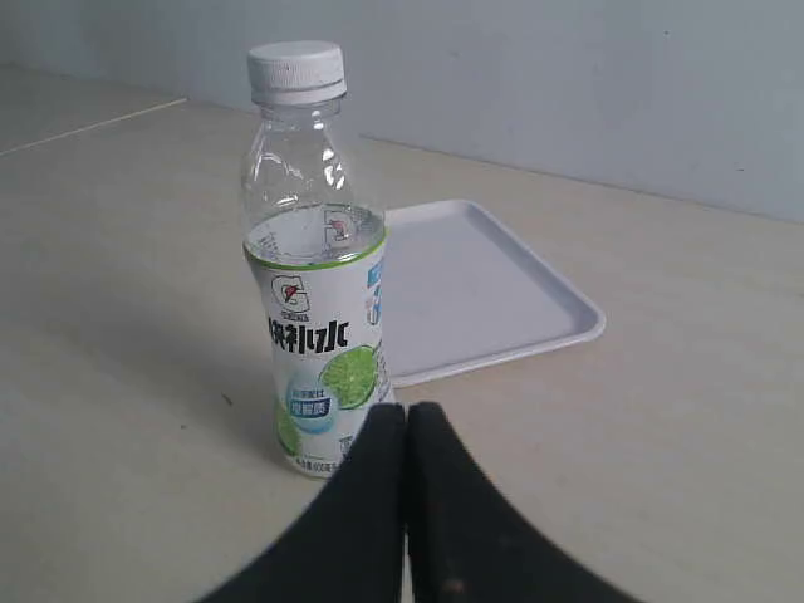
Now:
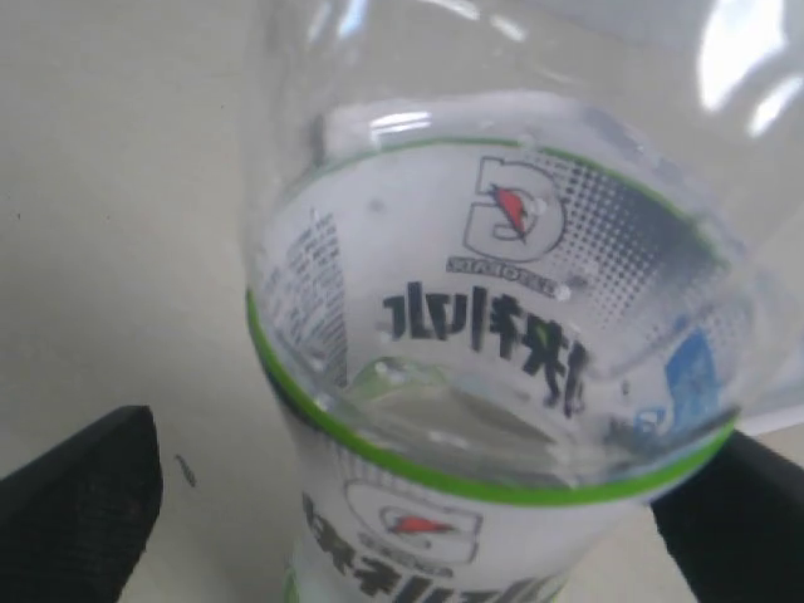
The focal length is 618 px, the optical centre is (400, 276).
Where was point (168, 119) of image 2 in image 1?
[206, 235]
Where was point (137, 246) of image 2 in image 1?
[194, 297]
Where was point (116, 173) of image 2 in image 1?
[178, 265]
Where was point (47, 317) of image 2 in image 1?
[149, 331]
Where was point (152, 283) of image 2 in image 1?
[204, 312]
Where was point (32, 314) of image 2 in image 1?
[141, 331]
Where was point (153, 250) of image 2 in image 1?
[203, 298]
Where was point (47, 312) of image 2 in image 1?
[149, 329]
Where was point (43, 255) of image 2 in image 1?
[143, 305]
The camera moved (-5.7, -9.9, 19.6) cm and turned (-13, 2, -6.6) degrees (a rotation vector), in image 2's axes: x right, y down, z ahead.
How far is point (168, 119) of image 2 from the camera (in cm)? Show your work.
Same point in image 1: (206, 235)
Lens distortion: small
Without the rotation = (206, 235) rotated by (13, -2, 6.6) degrees = (187, 63)
Shift in y = 63 - 119 = -56 px
Pixels from centre = 63 - 276 = -213 px
Depth = (focal length · move down - pixels from centre · move ahead) / shift = (618 · (-9.9) - (-213) · 19.6) / (-56) = (-6118.2 - (-4174.8)) / (-56) = -1943.4 / (-56) = 34.7 cm
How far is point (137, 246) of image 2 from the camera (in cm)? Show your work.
Same point in image 1: (194, 297)
Lens distortion: small
Without the rotation = (194, 297) rotated by (13, -2, 6.6) degrees = (172, 129)
Shift in y = 129 - 246 = -117 px
Pixels from centre = 129 - 276 = -147 px
Depth = (focal length · move down - pixels from centre · move ahead) / shift = (618 · (-9.9) - (-147) · 19.6) / (-117) = (-6118.2 - (-2881.2)) / (-117) = -3237 / (-117) = 27.7 cm
